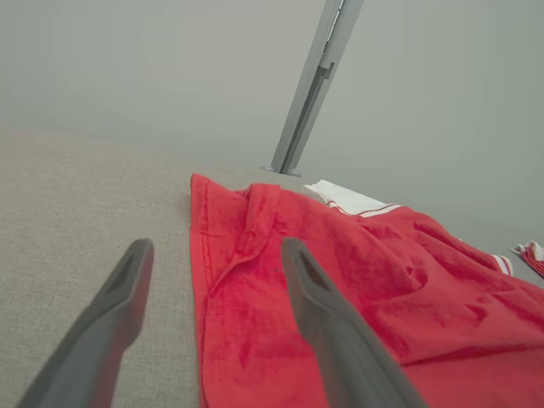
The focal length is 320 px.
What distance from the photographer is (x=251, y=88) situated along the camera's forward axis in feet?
2.29

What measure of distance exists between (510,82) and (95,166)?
900 mm

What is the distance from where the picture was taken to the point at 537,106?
2.794ft

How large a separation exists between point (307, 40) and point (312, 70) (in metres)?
0.06

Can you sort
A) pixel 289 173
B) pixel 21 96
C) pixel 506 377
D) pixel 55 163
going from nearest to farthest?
pixel 506 377, pixel 55 163, pixel 21 96, pixel 289 173

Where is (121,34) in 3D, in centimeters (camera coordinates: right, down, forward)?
(-29.1, -33.1, 59.0)

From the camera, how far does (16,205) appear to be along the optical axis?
257 mm

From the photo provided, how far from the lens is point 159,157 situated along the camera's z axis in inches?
16.77

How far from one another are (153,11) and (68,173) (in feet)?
1.38

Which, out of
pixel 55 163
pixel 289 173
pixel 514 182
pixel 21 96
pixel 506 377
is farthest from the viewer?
pixel 514 182

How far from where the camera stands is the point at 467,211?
1.01 metres

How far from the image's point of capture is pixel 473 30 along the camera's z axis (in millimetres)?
723

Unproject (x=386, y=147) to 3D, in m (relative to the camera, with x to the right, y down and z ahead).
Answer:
(0.278, -0.139, 0.851)

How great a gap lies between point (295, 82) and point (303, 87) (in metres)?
0.02

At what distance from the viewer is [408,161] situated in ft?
2.90

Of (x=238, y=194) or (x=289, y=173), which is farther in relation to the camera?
(x=289, y=173)

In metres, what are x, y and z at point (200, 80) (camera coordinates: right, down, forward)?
(-0.151, -0.260, 0.669)

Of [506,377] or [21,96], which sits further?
[21,96]

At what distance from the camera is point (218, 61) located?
65.4cm

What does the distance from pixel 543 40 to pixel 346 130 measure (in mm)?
451

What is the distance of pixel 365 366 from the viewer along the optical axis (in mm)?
65

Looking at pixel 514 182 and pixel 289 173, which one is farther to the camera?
pixel 514 182

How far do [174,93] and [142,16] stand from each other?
156mm
